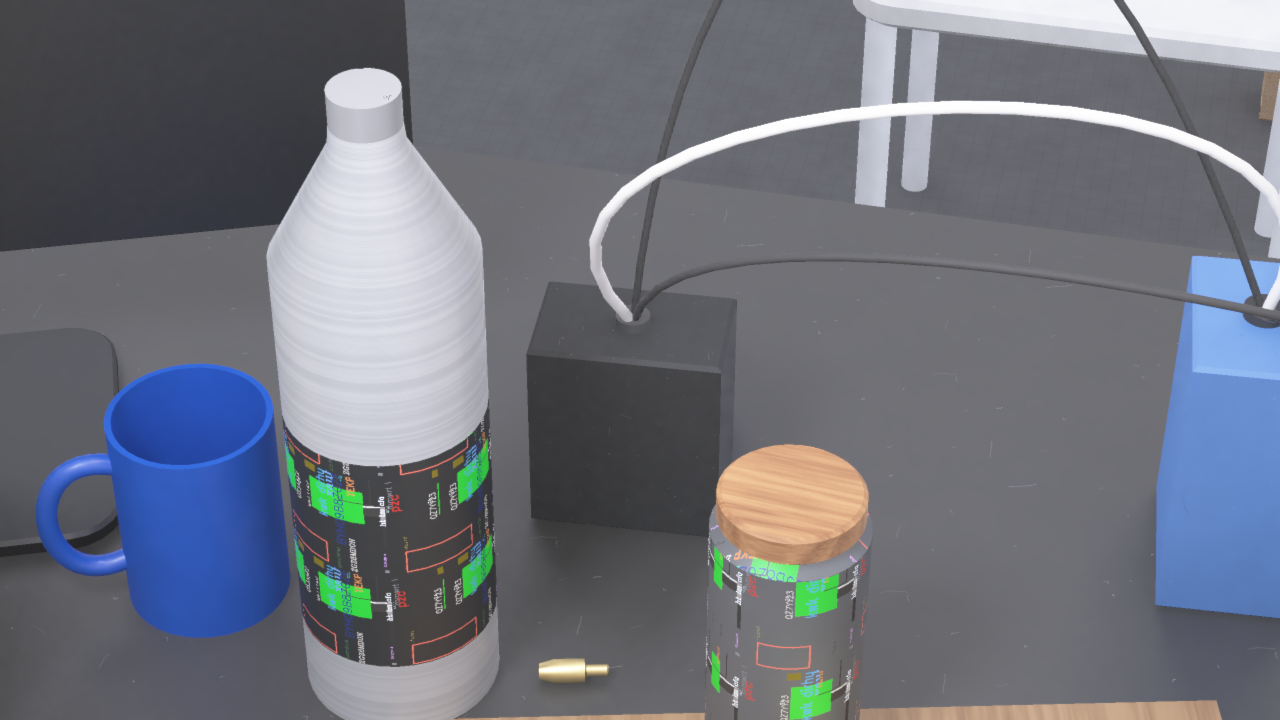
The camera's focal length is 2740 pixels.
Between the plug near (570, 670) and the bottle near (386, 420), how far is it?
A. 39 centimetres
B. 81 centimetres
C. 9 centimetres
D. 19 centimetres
D. 19 centimetres
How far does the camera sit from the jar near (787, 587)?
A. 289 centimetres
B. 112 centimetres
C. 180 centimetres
B. 112 centimetres
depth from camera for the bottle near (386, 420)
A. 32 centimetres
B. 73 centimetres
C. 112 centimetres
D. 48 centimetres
C. 112 centimetres
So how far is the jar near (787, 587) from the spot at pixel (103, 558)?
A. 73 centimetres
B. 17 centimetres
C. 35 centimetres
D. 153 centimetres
C. 35 centimetres
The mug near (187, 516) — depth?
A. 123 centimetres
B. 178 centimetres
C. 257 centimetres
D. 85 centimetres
A. 123 centimetres
